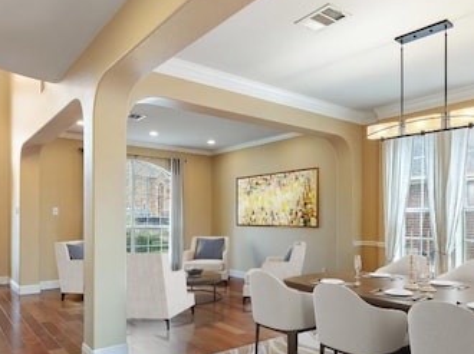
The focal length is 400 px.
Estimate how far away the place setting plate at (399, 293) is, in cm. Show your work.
Opposite edges: (381, 291), (413, 293)
True size ~ 22.8 cm
Size in pixels = sqrt((413 - 381)**2 + (293 - 291)**2) = 32 px
Depth = focal length * true size / size in pixels = 400 * 22.8 / 32 = 285.0 cm
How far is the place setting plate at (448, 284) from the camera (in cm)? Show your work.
Opposite edges: (429, 283), (462, 284)
True size ~ 26.2 cm
Size in pixels = sqrt((462 - 429)**2 + (284 - 283)**2) = 33 px
Depth = focal length * true size / size in pixels = 400 * 26.2 / 33 = 317.6 cm
